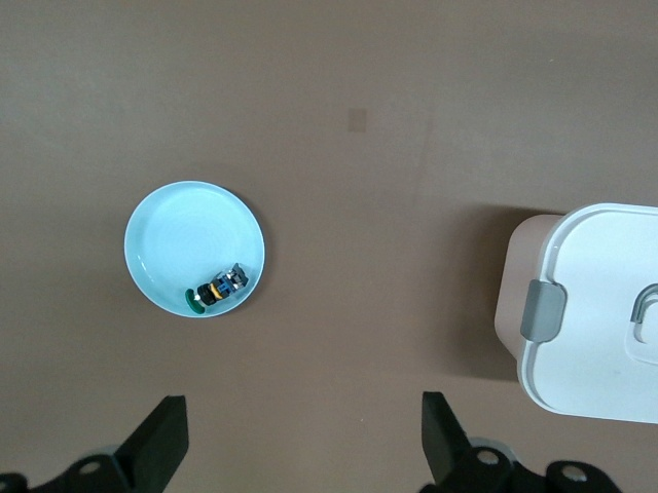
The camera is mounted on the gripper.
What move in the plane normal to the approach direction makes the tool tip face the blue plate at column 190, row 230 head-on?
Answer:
18 centimetres to the left, 6 centimetres up
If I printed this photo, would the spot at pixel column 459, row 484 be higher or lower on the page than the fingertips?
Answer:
Lower
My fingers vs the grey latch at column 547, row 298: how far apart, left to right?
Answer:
23 centimetres to the right
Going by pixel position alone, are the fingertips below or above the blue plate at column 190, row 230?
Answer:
Below
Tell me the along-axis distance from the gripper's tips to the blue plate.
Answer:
About 38 centimetres
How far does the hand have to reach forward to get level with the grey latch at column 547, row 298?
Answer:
About 24 centimetres
